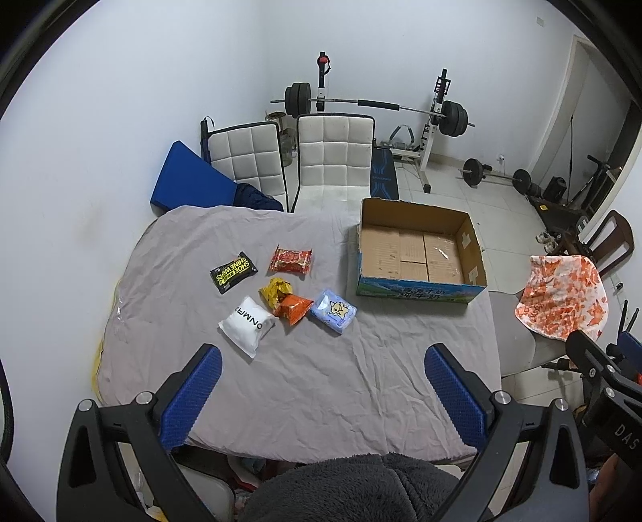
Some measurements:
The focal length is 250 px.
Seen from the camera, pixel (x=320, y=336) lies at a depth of 54.4 centimetres.
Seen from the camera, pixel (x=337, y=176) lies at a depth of 126.0 centimetres.
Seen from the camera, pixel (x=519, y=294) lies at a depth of 89.9 centimetres.
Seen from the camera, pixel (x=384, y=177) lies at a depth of 173.4 centimetres.
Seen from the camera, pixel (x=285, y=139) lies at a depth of 197.0 centimetres.
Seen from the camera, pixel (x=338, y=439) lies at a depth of 41.8 centimetres.
